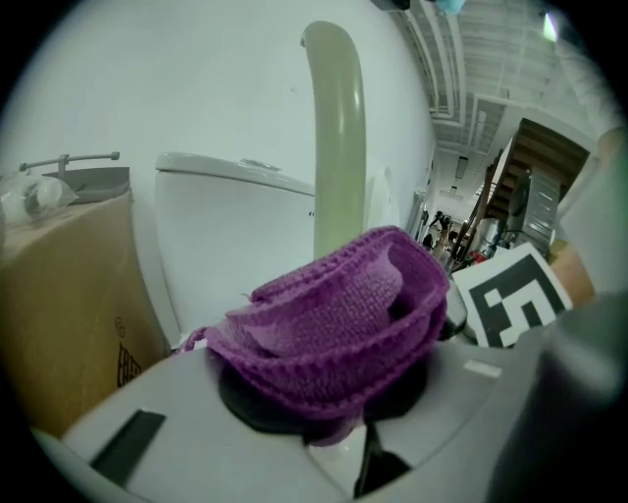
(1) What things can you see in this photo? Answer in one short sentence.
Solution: I can see a purple cloth, a pale green curved finger, a white toilet tank, a cardboard box, a black-and-white square marker and a white wall.
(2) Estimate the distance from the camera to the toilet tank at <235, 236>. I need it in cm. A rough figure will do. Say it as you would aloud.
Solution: twenty-five centimetres
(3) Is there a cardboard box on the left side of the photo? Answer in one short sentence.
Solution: Yes, there is a brown cardboard box on the left.
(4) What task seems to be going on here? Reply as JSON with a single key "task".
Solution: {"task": "holding a purple cloth near a toilet, possibly to wipe it clean"}
